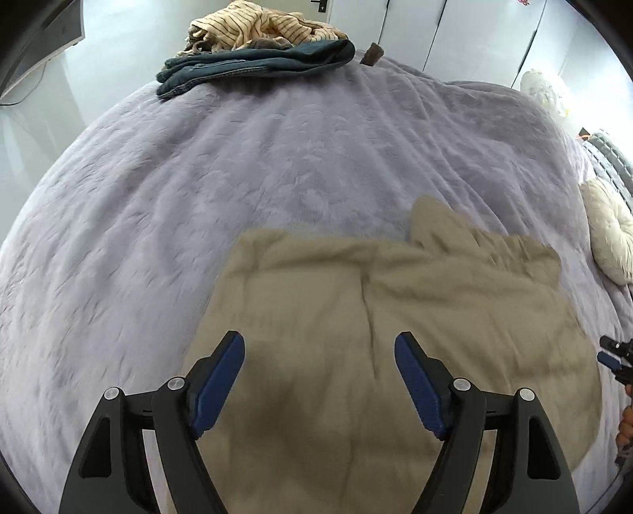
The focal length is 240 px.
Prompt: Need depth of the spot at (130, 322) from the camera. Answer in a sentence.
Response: From the lens, the spot at (130, 322) is about 15.5 cm away.

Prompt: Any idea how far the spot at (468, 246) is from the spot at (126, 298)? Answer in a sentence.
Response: The straight-line distance between the spot at (468, 246) and the spot at (126, 298) is 32.2 cm.

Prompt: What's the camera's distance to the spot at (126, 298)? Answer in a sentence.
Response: The estimated depth of the spot at (126, 298) from the camera is 16.3 cm.

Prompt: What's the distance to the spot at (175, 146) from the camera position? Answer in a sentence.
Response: The distance from the camera to the spot at (175, 146) comes out to 27.6 cm.

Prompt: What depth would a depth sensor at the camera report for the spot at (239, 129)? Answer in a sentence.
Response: Along the camera's viewing axis, the spot at (239, 129) is 31.0 cm out.

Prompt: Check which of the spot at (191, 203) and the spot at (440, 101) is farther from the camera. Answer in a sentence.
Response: Of the pair the spot at (191, 203) and the spot at (440, 101), the one farther out is the spot at (440, 101).

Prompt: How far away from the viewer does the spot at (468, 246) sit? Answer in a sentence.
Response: The spot at (468, 246) has a depth from the camera of 20.9 cm.

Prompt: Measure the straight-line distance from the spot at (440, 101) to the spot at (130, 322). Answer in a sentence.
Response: Measured point to point, the spot at (440, 101) and the spot at (130, 322) are 71.8 cm apart.

